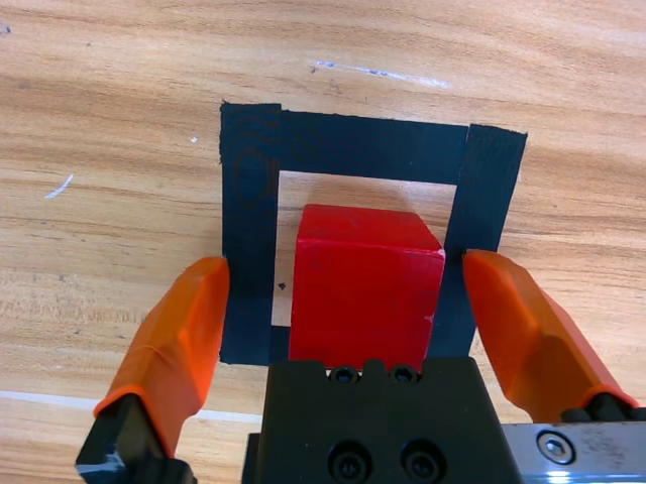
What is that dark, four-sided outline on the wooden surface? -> A square made of dark tape
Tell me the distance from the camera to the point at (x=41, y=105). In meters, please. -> 0.132
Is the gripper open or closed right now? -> Open
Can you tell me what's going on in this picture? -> A gripper with two orange fingers is positioned over a red block on a wooden surface marked with a square of dark tape.
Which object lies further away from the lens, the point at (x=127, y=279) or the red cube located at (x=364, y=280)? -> point at (x=127, y=279)
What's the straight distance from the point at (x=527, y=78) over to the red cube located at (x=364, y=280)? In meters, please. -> 0.086
